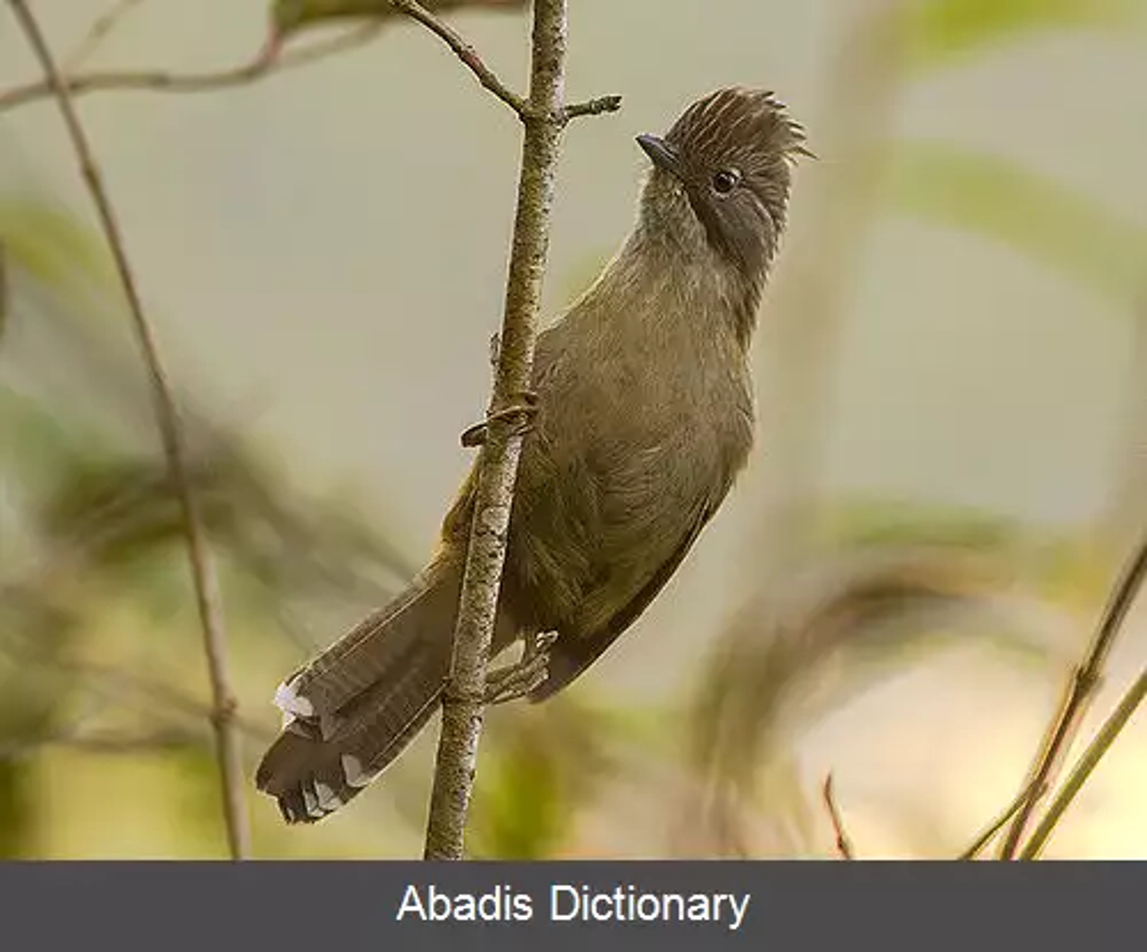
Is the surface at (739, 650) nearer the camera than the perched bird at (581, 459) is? Yep
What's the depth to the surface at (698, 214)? Around 0.630 metres
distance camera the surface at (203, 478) Around 0.537 metres
